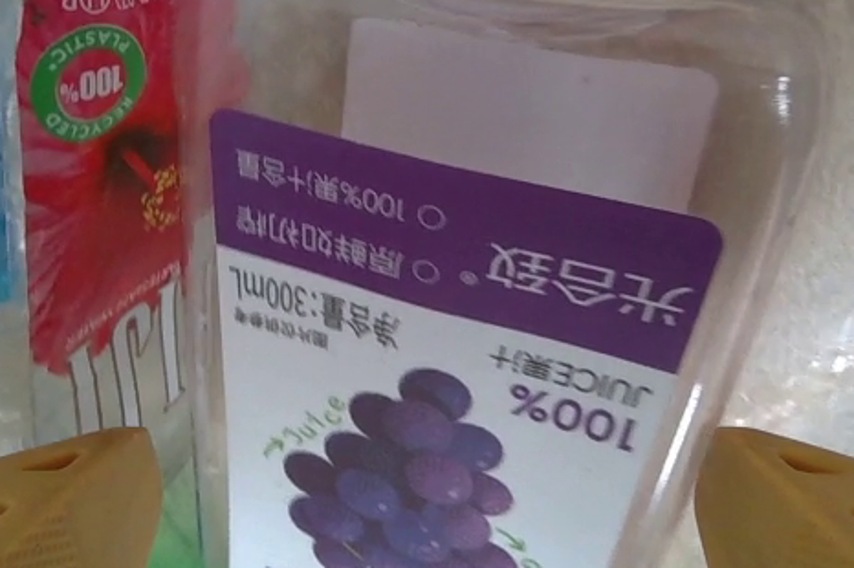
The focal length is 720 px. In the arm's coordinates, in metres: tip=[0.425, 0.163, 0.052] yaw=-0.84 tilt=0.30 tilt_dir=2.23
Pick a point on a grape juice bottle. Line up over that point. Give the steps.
Grape juice bottle: pixel (464, 372)
Where the gripper would land: (427, 462)
Error right in the image ≈ 0.006 m
Error up in the image ≈ 0.022 m
Image right, in the arm's axes = (cos(yaw), sin(yaw)) = (cos(-0.84), sin(-0.84)) = (0.667, -0.745)
Image up, in the arm's axes = (-sin(yaw), cos(yaw)) = (0.745, 0.667)
Move = error right × image right + error up × image up = 0.006 × (0.667, -0.745) + 0.022 × (0.745, 0.667) = (0.020, 0.010) m
Goal = tip + move = (0.425, 0.163) + (0.020, 0.010) = (0.445, 0.173) m
Distance to move = √(0.020² + 0.010²) = 0.022 m
Lined up before moving (within 0.02 m)? 0.022 ≥ 0.02, so no
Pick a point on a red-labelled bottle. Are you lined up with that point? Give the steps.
Red-labelled bottle: pixel (107, 189)
Where the gripper would land: (427, 462)
Error right in the image ≈ -0.037 m
Error up in the image ≈ 0.037 m
Image right, in the arm's axes = (cos(yaw), sin(yaw)) = (cos(-0.84), sin(-0.84)) = (0.667, -0.745)
Image up, in the arm's axes = (-sin(yaw), cos(yaw)) = (0.745, 0.667)
Move = error right × image right + error up × image up = -0.037 × (0.667, -0.745) + 0.037 × (0.745, 0.667) = (0.003, 0.052) m
Goal = tip + move = (0.425, 0.163) + (0.003, 0.052) = (0.428, 0.215) m
Distance to move = √(0.003² + 0.052²) = 0.052 m
Lined up (within 0.02 m)? 0.052 ≥ 0.02, so no
